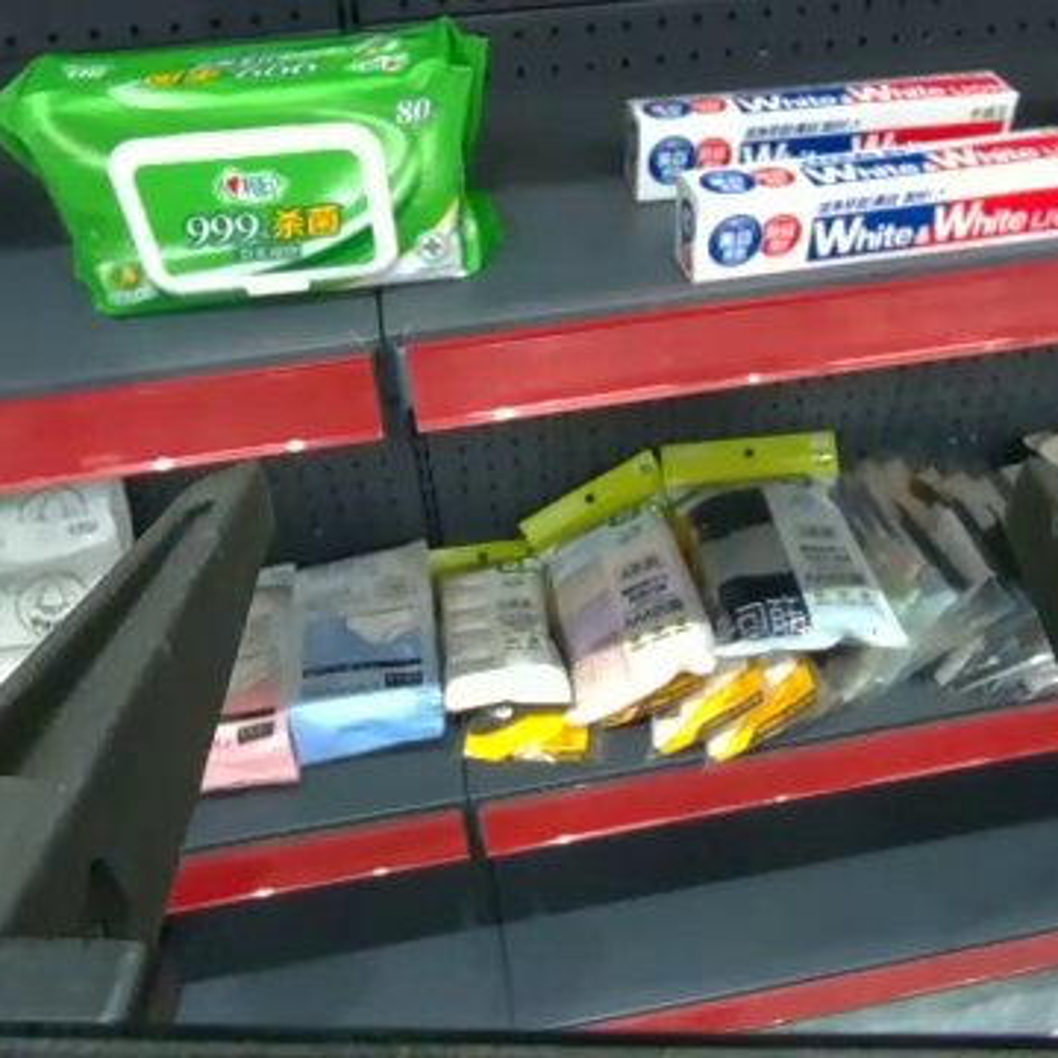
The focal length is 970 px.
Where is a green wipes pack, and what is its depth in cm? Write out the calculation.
Position in the image: (245, 166)
Edge pixels: (49, 188), (467, 151)
Apparent span = sqrt((467 - 49)^2 + (188 - 151)^2) = 420 px
Actual span: about 18.1 cm
Depth = focal length * actual span / apparent span = 970 * 18.1 / 420 = 41.8 cm
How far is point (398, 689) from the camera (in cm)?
74.2
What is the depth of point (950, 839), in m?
1.050
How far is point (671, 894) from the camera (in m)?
1.032
